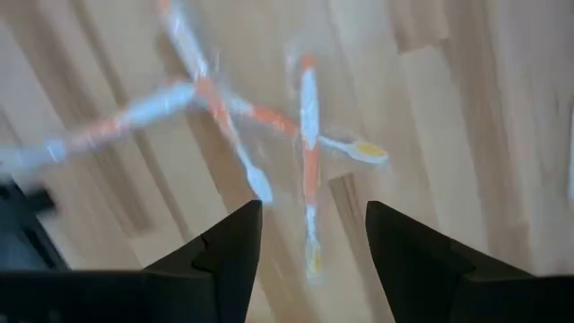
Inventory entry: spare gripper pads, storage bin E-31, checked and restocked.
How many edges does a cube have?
Twelve

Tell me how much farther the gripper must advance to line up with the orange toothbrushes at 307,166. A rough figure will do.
13 cm

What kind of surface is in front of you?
A wooden plank surface

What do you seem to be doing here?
I seem to be reaching down to pick up one of the wrapped toothbrush-like items.

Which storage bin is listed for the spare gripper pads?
E-31

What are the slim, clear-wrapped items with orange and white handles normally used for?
They look like toothbrushes, for cleaning teeth

